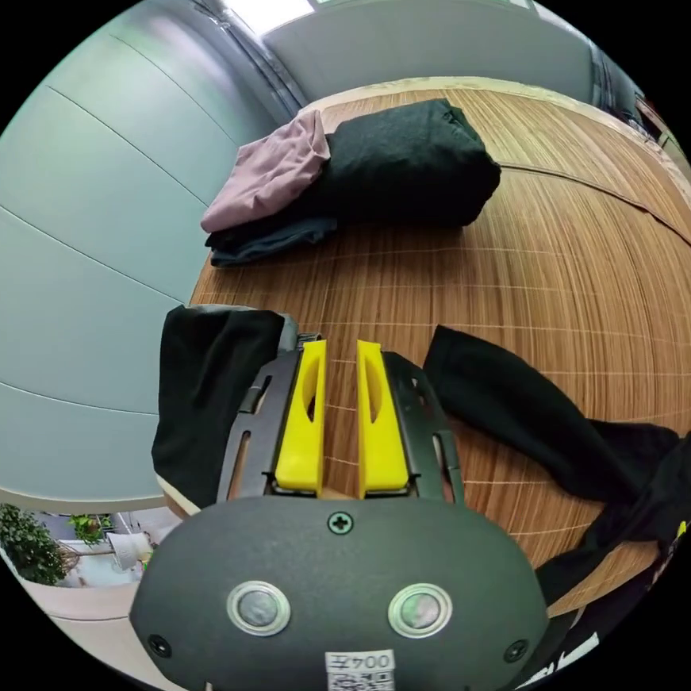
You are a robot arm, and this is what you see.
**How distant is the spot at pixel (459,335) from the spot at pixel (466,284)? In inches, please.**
3 in

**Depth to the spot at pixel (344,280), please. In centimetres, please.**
38 cm

